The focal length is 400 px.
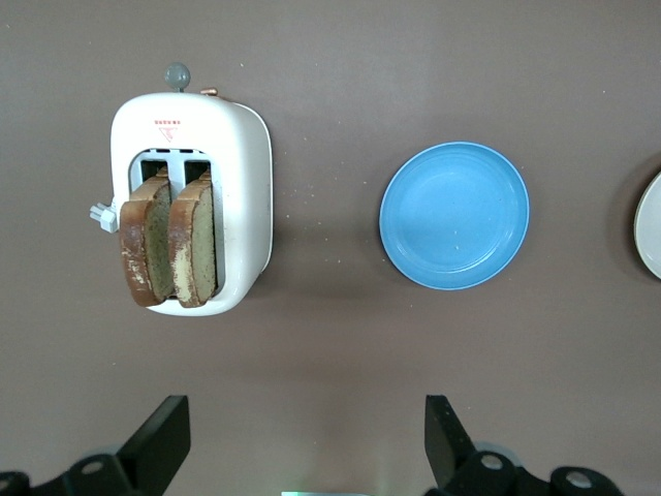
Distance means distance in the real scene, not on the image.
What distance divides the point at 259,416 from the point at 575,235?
0.548 metres

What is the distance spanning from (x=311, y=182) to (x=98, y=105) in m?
0.292

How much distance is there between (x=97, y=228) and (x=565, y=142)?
64.9 centimetres

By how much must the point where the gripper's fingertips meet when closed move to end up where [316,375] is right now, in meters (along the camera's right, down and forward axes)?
(-0.016, 0.128, 0.455)

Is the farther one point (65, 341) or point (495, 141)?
point (65, 341)

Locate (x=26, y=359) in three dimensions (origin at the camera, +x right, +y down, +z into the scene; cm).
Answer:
(-47.4, 16.4, 61.1)

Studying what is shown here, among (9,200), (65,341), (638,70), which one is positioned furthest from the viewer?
(65,341)

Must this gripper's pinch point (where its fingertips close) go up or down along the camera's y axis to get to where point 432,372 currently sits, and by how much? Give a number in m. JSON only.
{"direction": "down", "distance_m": 0.124}

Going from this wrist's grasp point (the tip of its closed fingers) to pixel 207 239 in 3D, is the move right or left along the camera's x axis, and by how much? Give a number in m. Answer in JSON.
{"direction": "left", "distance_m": 0.109}

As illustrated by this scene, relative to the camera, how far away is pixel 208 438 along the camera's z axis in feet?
2.132

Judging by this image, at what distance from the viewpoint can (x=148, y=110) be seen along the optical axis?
1.190 ft

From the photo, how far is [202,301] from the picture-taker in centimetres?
36.2

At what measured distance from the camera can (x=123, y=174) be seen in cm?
37.9

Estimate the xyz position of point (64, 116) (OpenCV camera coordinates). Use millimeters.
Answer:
(-352, -178, 518)

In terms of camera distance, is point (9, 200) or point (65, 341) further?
point (65, 341)

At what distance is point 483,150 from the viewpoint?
0.511 m

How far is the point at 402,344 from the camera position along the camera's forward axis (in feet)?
1.984

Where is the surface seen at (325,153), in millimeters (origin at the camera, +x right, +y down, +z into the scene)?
(-11, -131, 531)

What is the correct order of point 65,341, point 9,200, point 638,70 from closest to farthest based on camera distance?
1. point 638,70
2. point 9,200
3. point 65,341

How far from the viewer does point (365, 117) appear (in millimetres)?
519

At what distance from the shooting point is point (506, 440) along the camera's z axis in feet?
2.133

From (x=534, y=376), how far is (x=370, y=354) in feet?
0.853

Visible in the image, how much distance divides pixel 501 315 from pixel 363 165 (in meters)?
0.302

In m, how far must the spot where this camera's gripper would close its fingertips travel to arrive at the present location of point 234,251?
0.258

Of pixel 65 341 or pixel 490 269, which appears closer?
pixel 490 269

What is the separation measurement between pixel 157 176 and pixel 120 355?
1.169 feet

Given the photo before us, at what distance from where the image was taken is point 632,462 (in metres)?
0.661
